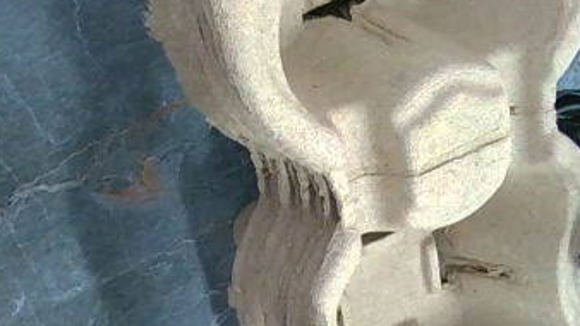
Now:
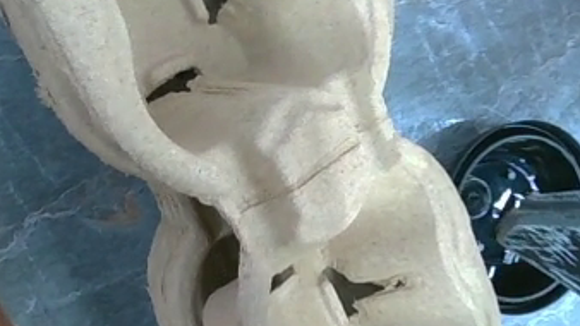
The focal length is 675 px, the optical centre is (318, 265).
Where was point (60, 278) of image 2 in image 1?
[58, 270]
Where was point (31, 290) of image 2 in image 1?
[20, 287]
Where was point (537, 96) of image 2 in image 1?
out of view
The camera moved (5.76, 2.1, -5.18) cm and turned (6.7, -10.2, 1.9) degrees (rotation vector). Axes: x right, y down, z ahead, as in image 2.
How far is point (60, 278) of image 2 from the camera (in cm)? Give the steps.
Match in image 1: (58, 270)
Lens distortion: small
Without the rotation = (58, 270) rotated by (-6.7, 10.2, -1.9) degrees = (189, 354)
Parallax in x = 189 − 60 = 129 px
Pixels from centre = 189 − 318 = -129 px
Depth = (focal length × move right − pixels from centre × move ahead) / parallax = (675 × 5.76 − (-129) × (-5.18)) / 129 = (3888 − 668.22) / 129 = 3219.78 / 129 = 25.0 cm
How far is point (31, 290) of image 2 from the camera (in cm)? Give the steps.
Match in image 1: (20, 287)
Lens distortion: small
Without the rotation = (20, 287) rotated by (-6.7, 10.2, -1.9) degrees = (154, 371)
Parallax in x = 154 − 31 = 123 px
Pixels from centre = 154 − 318 = -164 px
Depth = (focal length × move right − pixels from centre × move ahead) / parallax = (675 × 5.76 − (-164) × (-5.18)) / 123 = (3888 − 849.52) / 123 = 3038.48 / 123 = 24.7 cm
